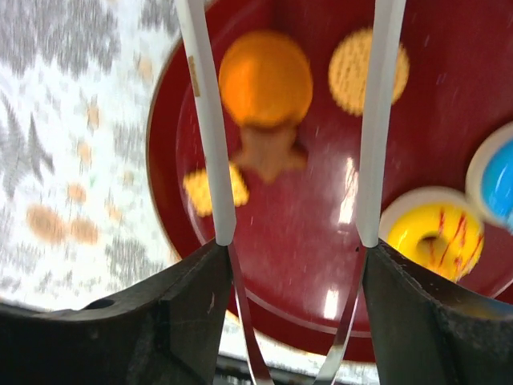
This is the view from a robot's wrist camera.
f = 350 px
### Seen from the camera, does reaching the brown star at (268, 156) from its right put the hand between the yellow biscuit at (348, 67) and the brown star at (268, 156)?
Yes.

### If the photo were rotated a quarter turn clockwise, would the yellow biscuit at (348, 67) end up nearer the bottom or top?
Bottom.

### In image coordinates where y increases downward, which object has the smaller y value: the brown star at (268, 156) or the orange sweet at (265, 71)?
The orange sweet.

